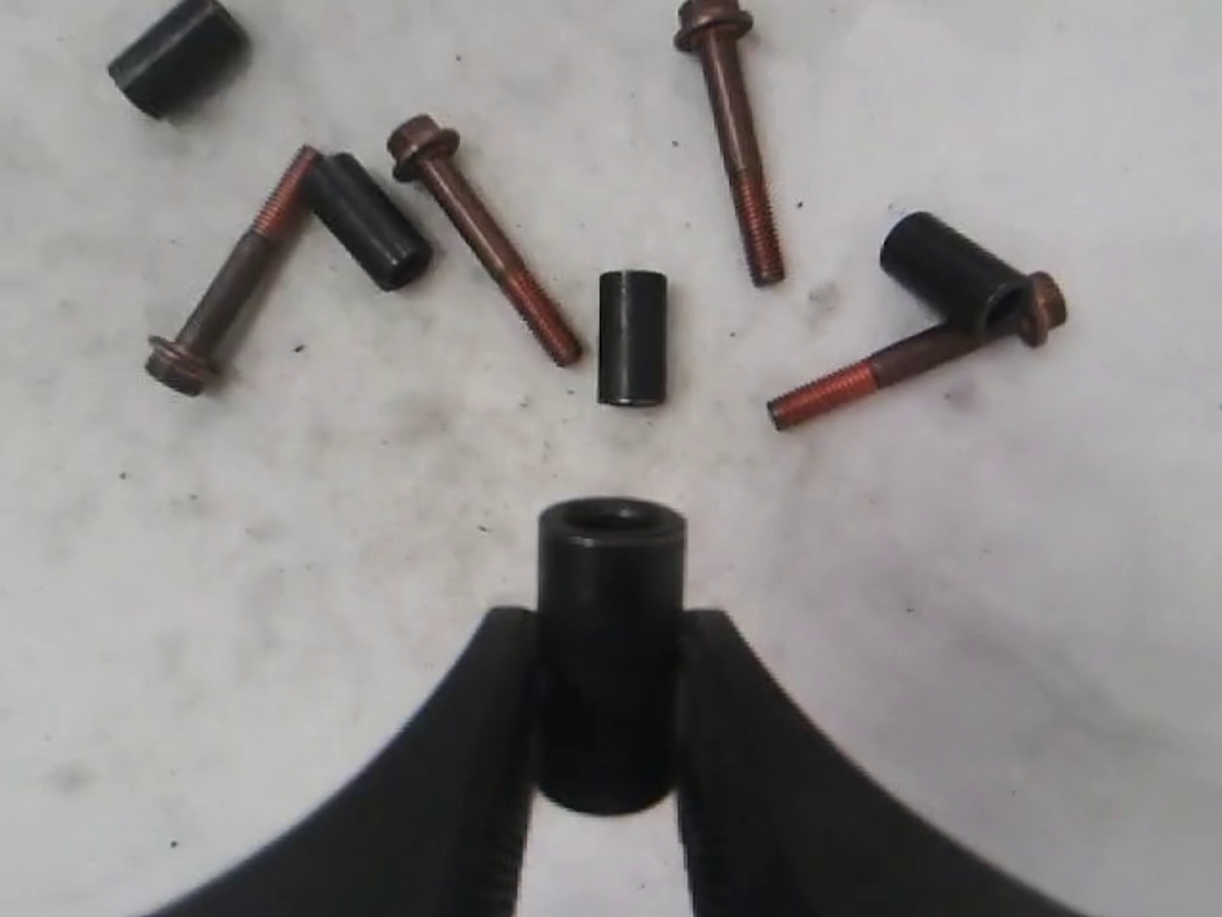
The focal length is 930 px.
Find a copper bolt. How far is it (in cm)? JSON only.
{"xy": [940, 344], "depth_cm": 23.4}
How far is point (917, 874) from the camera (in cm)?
6.6
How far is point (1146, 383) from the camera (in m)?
0.238
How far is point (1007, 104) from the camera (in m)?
0.243
